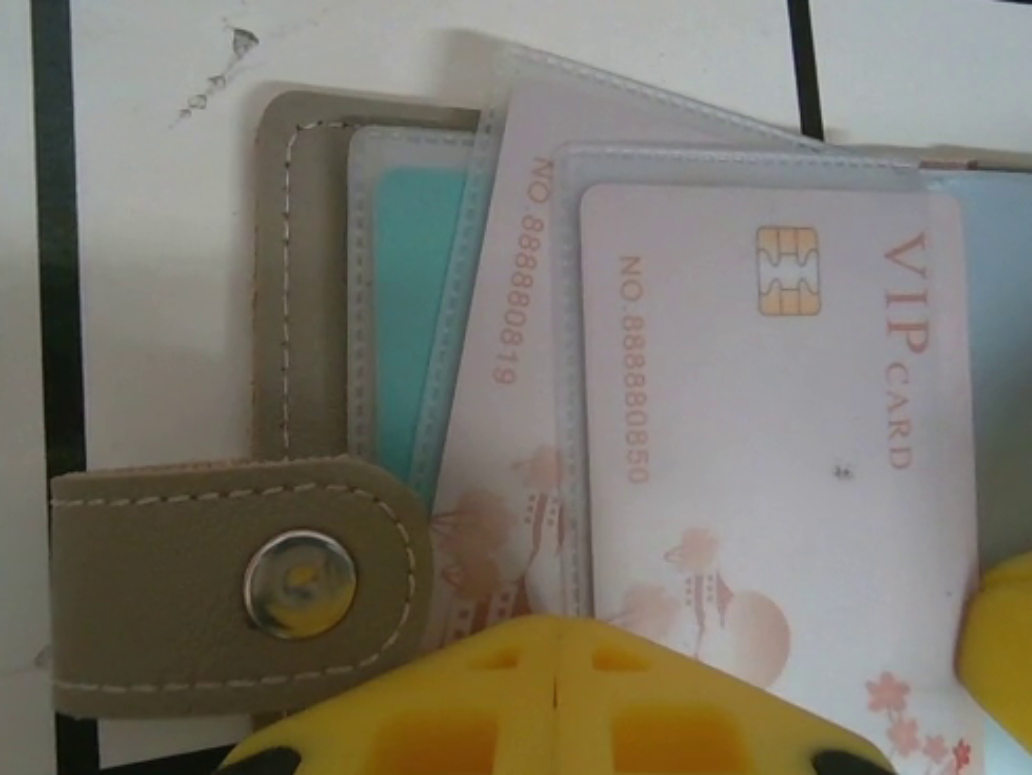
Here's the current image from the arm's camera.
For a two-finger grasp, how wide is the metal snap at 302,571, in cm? 1.0 cm
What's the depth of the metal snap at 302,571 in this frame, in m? 0.080 m
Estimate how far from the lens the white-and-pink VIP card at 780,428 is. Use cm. 10.4 cm
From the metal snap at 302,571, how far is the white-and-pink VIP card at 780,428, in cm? 5.9 cm
